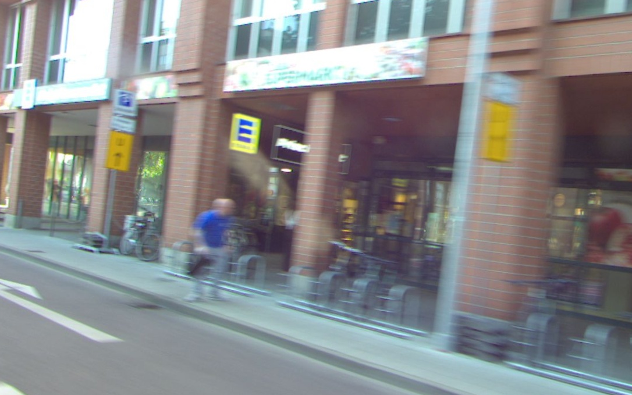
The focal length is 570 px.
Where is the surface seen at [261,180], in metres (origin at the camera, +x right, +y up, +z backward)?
(-1.88, 0.55, -20.68)

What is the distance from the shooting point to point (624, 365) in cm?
725

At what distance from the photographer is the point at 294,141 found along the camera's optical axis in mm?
14626

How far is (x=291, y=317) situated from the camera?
873cm

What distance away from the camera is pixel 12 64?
2208cm

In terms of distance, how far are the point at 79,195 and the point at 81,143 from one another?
2.19m

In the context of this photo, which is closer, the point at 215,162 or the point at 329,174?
the point at 329,174

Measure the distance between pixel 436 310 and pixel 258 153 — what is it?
5795 millimetres

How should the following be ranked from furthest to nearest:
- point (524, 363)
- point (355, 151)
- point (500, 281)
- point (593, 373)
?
point (355, 151), point (500, 281), point (524, 363), point (593, 373)

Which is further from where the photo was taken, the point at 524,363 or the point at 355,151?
the point at 355,151

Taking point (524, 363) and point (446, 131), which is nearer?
point (524, 363)

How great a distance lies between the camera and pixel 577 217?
13.6 m

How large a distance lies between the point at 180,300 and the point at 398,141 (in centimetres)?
708

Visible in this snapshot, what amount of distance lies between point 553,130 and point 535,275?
6.32 feet

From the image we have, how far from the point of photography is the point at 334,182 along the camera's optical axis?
10630mm

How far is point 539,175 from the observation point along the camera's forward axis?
756 cm

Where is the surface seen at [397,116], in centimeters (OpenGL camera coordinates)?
(168, 158, -1173)

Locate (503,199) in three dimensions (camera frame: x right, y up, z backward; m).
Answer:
(2.56, -0.03, -7.60)

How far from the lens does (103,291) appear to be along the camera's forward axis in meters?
10.0

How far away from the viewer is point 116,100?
1450 cm

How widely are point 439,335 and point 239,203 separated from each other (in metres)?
13.7

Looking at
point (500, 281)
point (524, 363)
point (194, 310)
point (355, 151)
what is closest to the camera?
point (524, 363)

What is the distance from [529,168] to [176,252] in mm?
7144
